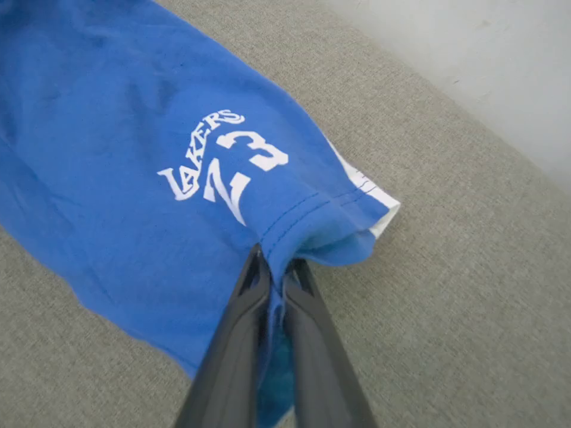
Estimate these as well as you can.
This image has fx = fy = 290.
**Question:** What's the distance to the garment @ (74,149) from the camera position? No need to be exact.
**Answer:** 169 millimetres

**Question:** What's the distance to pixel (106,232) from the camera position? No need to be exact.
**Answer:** 153 millimetres

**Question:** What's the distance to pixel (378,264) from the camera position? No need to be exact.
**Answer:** 175 millimetres

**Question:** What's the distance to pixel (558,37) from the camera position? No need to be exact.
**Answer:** 242 millimetres

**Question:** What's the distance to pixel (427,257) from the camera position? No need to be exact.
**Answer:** 179 millimetres

